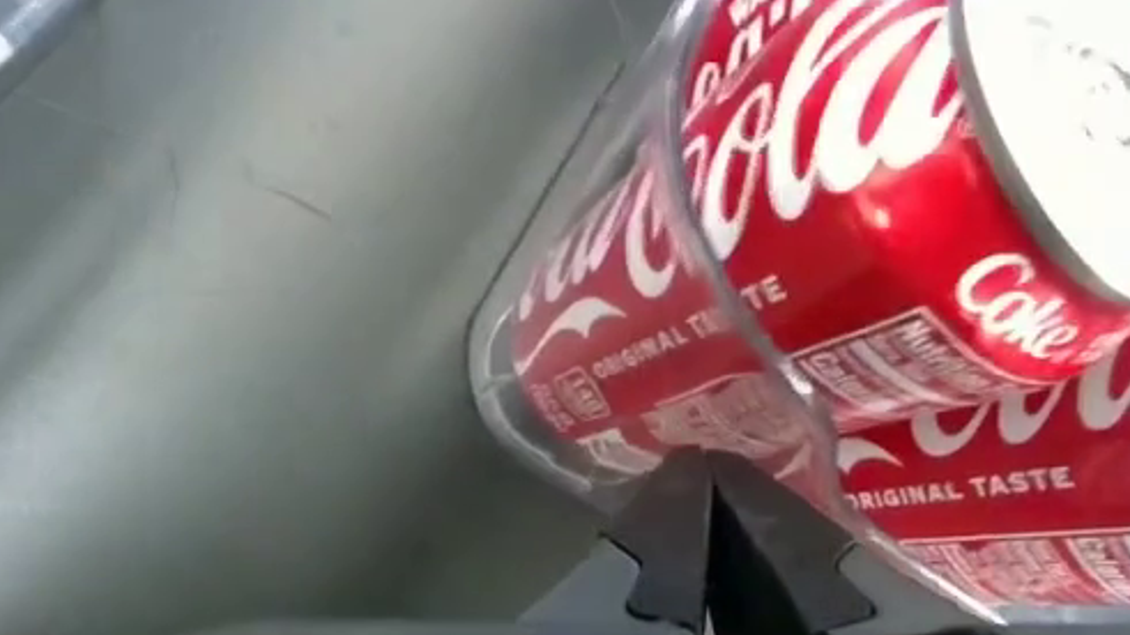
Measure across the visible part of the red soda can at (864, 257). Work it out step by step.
Physical span: about 5.7 cm
Edge pixels: (800, 16), (907, 414)
Span in the image = sqrt((907 - 800)^2 + (414 - 16)^2) = 412 px
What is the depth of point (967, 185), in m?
0.08
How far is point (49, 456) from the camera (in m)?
0.13
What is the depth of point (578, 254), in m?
0.14
